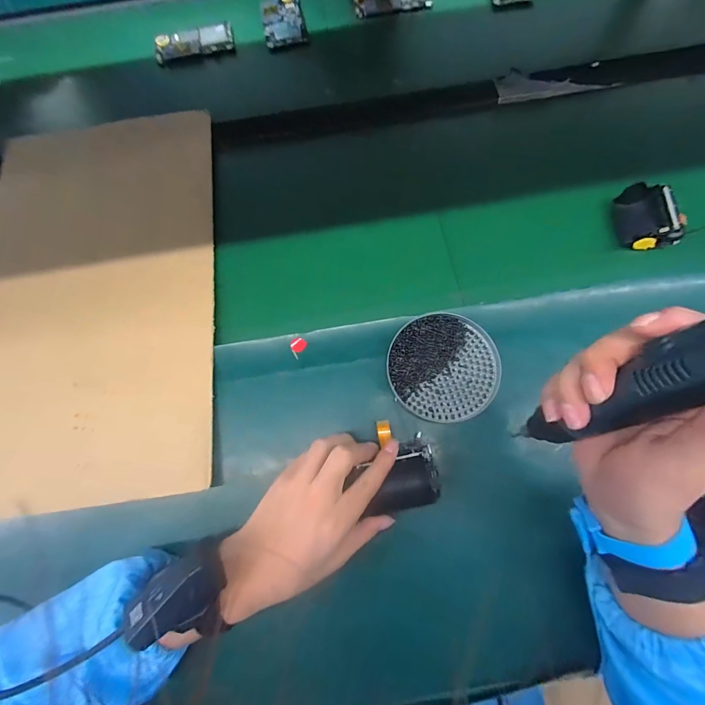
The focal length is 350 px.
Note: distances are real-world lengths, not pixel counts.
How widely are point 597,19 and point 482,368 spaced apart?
814mm

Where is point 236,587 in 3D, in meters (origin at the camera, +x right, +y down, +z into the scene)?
(-0.094, 0.190, 0.288)

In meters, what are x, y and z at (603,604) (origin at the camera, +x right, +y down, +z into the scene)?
(0.195, 0.196, 0.281)

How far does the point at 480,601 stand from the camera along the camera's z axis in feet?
1.070

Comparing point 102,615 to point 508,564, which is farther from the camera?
point 508,564

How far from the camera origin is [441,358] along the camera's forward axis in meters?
0.372

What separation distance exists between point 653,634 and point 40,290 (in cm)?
67.6

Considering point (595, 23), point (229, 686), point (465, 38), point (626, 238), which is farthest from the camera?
point (595, 23)

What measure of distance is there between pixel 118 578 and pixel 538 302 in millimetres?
451

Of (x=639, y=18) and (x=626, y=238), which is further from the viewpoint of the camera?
(x=639, y=18)

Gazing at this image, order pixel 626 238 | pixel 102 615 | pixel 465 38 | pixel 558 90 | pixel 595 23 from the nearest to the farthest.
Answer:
pixel 102 615 → pixel 626 238 → pixel 558 90 → pixel 465 38 → pixel 595 23

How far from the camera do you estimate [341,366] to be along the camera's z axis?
395 millimetres

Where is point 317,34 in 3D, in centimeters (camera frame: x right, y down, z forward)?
(-5.5, -50.1, 54.4)

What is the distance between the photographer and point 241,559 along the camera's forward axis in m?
0.297

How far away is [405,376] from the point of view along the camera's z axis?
0.369m

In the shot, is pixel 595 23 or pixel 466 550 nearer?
pixel 466 550

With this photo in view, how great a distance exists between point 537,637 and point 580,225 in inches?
17.07

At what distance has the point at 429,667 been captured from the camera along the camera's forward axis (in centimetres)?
32.2

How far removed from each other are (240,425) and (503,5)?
0.747m

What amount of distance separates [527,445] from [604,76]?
1.733 ft

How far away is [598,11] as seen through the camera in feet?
2.192

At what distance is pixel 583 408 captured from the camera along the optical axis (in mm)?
216

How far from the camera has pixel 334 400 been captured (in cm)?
38.9
